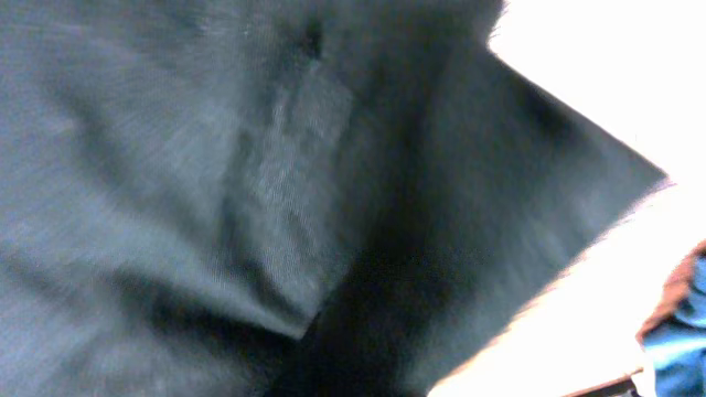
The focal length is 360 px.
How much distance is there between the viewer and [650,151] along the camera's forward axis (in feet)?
0.36

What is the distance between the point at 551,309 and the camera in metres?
0.16

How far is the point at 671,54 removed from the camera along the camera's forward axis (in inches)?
3.48

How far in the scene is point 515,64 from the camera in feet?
0.28

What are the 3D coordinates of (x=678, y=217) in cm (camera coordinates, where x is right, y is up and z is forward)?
(12.4, -0.8, 13.3)

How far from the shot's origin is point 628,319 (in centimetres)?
18.1

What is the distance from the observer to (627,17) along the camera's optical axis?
80 millimetres

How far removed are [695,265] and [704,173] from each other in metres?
0.06

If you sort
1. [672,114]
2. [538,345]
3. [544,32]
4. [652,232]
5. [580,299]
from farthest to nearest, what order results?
[538,345] > [580,299] > [652,232] > [672,114] > [544,32]

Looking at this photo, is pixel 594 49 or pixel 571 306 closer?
pixel 594 49

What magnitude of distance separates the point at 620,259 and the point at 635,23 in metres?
0.10

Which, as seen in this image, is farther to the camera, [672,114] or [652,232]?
[652,232]

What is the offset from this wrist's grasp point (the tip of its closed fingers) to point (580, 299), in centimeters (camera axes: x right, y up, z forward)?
(10.5, -1.1, 6.5)

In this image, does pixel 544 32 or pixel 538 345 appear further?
pixel 538 345

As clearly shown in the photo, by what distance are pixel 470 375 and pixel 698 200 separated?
5.18 inches

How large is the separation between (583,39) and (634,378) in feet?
0.86

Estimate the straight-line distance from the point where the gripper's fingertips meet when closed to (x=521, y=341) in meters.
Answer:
0.12

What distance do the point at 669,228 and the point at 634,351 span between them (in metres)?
0.12

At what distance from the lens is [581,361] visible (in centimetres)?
20.8

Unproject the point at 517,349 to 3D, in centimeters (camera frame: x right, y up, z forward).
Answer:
(8.6, -7.8, 18.2)

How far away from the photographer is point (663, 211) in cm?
12.9

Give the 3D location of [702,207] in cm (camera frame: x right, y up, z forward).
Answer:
(13.1, -0.4, 13.1)

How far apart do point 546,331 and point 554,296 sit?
0.106 ft

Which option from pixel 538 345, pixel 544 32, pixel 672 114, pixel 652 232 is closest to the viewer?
pixel 544 32

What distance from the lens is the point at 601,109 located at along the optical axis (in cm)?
9.6

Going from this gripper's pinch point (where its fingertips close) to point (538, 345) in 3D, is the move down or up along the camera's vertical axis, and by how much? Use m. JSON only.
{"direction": "down", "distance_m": 0.042}
